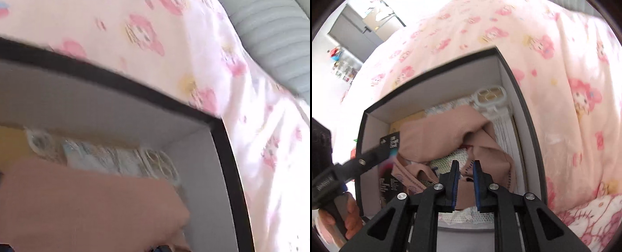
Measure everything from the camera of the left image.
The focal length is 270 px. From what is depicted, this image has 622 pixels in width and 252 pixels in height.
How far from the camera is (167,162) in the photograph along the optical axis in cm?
28.6

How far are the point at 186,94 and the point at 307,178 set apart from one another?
310 millimetres

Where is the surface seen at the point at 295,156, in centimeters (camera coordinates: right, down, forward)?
(28.9, 4.4, 49.9)

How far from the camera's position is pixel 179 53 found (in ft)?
1.533

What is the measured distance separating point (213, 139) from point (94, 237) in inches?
6.38

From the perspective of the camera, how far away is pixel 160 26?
0.468 meters

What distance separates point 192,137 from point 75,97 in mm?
150

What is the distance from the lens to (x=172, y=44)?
46.7cm

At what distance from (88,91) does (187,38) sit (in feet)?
1.242

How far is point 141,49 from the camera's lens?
0.398m

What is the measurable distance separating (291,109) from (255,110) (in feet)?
0.436

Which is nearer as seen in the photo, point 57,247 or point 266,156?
point 57,247

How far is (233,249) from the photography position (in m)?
0.231

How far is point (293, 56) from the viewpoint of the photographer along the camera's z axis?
77.0cm

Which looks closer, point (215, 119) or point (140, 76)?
point (215, 119)

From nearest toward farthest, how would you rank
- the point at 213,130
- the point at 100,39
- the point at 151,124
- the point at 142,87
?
the point at 142,87 < the point at 151,124 < the point at 213,130 < the point at 100,39

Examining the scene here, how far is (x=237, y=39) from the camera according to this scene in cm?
69.1

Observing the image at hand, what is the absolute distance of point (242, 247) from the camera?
0.226m

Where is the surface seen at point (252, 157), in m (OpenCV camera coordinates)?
(0.171, 0.046, 0.454)

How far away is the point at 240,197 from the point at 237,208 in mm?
10

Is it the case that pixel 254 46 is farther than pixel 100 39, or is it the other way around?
pixel 254 46

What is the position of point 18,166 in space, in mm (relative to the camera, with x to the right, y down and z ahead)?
(-80, 23, 145)

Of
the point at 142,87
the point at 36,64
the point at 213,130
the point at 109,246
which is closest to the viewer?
the point at 36,64
